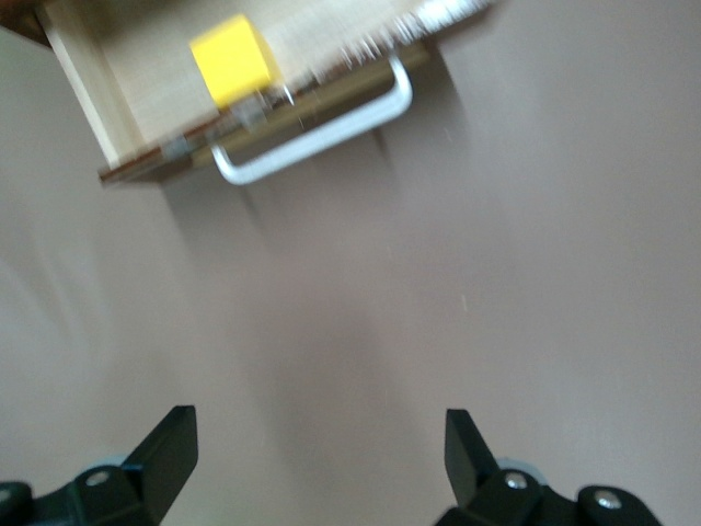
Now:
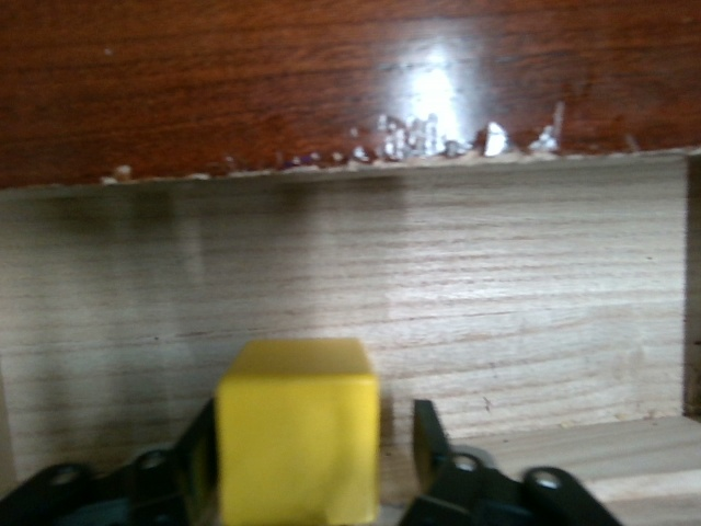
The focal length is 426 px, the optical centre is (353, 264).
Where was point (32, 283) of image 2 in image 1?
[126, 70]
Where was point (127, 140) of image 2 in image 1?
out of view
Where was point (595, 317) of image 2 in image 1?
out of view
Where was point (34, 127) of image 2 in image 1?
out of view
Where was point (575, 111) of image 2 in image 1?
out of view
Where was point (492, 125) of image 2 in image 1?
out of view
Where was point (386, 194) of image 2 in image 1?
out of view
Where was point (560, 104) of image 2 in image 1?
out of view
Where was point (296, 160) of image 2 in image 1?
out of view
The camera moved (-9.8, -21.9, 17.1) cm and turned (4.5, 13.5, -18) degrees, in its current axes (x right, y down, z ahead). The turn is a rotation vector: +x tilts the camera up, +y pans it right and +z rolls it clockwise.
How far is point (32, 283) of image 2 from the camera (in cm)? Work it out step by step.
Same point in image 1: (126, 70)
Lens distortion: small
Without the rotation = (126, 70) rotated by (-4.5, -13.5, 18) degrees = (71, 1)
Disparity in y = 1 - 283 = -282 px
Pixels from centre = 1 - 264 = -263 px
Depth = (focal length · move down - pixels from centre · move ahead) / disparity = (426 · (-21.9) - (-263) · 17.1) / (-282) = (-9329.4 - (-4497.3)) / (-282) = -4832.1 / (-282) = 17.1 cm
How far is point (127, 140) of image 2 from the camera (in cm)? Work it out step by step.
Same point in image 1: out of view, so can't triangulate
Depth by eye ≈ 8.6 cm
